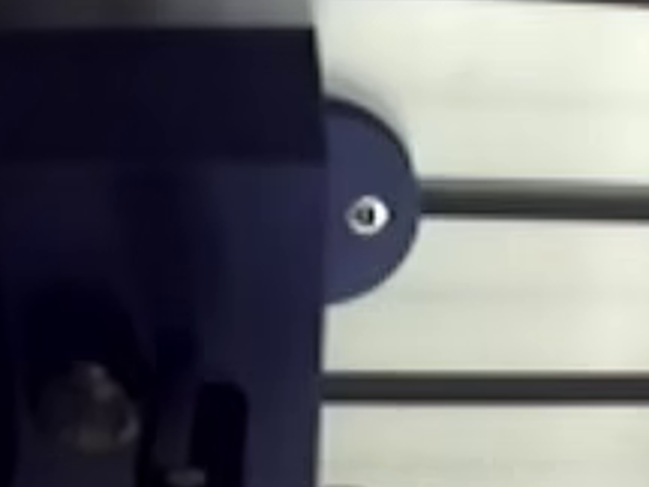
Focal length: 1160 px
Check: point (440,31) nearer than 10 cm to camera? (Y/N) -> N.
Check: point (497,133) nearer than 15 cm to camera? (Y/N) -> N.
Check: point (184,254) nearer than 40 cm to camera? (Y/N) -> Y.
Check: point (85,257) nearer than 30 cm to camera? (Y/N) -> Y.
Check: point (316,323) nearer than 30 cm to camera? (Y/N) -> Y.
